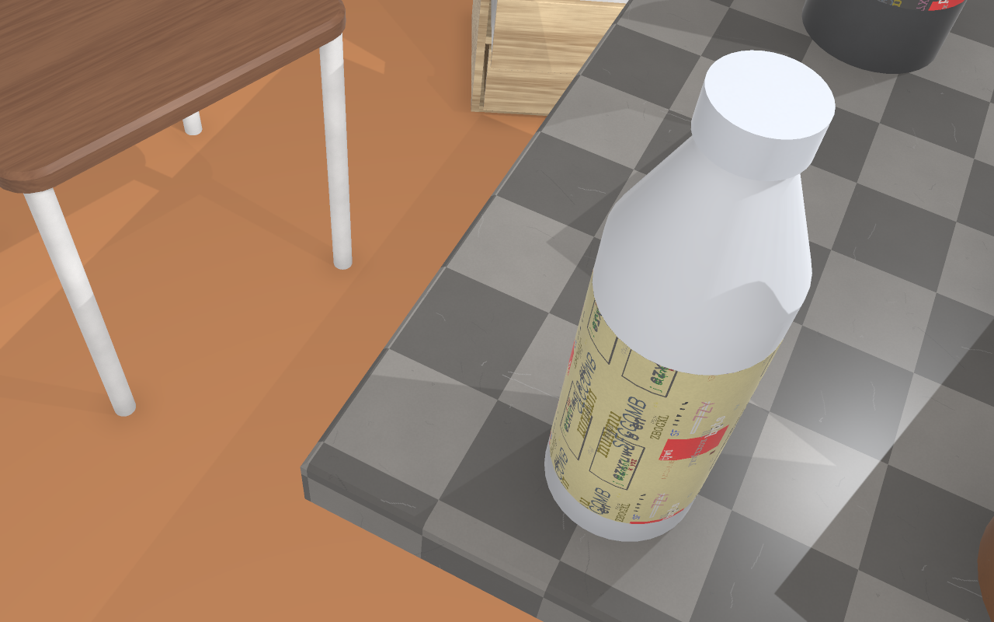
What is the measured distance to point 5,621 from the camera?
1169 mm

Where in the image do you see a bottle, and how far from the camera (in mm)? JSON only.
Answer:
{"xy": [689, 301], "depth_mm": 252}

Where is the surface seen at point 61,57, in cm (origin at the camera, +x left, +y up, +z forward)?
(46.7, 27.2, 107.7)

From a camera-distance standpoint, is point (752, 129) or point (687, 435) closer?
point (752, 129)

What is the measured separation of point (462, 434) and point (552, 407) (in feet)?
0.122

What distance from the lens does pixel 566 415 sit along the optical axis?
0.328 meters

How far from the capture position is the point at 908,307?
433mm

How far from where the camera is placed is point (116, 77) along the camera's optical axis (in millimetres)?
1066

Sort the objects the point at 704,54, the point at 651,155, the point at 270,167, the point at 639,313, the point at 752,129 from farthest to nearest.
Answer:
1. the point at 270,167
2. the point at 704,54
3. the point at 651,155
4. the point at 639,313
5. the point at 752,129

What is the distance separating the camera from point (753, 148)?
0.730ft

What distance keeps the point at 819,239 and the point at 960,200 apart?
80 millimetres

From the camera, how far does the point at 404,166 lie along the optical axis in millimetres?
1662

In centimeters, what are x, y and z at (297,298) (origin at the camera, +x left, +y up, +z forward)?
(29.4, 1.9, 148.3)

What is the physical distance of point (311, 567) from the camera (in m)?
1.241

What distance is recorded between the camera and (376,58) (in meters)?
1.817

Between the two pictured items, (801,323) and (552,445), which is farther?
(801,323)
